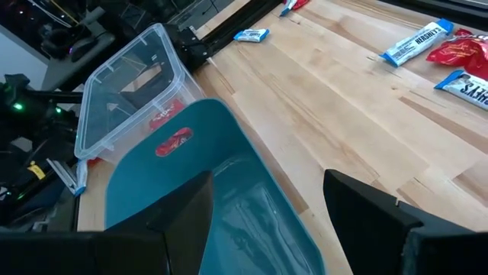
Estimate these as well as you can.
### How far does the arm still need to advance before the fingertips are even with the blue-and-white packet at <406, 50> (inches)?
10.7 inches

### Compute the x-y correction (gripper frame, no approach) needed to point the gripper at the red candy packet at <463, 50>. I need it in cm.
right: 25.4 centimetres, then up: 5.0 centimetres

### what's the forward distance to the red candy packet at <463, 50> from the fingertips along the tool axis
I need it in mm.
227 millimetres

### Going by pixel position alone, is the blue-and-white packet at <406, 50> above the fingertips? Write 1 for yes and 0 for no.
1

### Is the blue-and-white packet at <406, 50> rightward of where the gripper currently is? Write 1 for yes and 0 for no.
1

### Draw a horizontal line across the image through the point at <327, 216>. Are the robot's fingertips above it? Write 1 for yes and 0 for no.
1

